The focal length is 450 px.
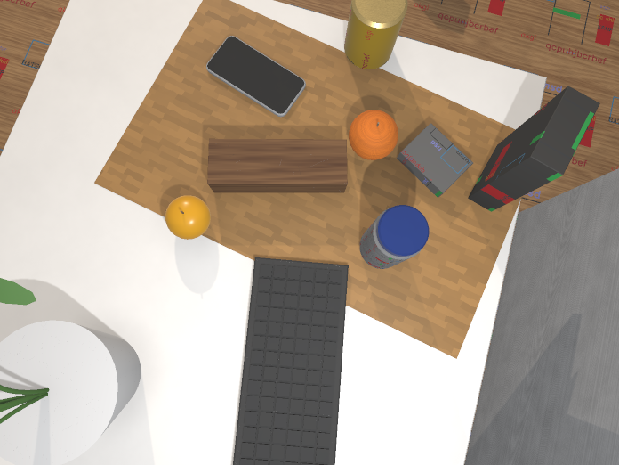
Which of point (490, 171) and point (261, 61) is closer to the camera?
point (490, 171)

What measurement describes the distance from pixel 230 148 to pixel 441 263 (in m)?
0.335

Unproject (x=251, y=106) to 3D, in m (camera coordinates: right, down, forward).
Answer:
(-0.087, -0.189, 0.667)

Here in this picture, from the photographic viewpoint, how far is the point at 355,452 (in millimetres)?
589

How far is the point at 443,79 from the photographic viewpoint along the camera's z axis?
68.1 cm

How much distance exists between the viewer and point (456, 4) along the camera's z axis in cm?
144.6

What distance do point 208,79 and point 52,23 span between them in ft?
3.515

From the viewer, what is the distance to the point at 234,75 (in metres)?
0.666

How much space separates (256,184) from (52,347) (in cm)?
30.2

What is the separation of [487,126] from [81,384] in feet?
2.072

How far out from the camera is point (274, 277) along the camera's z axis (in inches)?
24.03

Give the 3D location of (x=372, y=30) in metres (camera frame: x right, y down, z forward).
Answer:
(0.082, -0.265, 0.583)

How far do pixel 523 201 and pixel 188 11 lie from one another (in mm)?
1084

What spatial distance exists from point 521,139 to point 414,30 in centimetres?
103.3

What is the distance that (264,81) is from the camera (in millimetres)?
665

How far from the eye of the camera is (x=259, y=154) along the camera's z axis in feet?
1.979

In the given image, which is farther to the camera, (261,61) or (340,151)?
(261,61)

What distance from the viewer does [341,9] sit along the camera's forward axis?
4.703 ft

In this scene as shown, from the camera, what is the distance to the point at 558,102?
48.3 centimetres

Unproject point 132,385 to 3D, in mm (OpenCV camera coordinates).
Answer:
(-217, 187, 551)
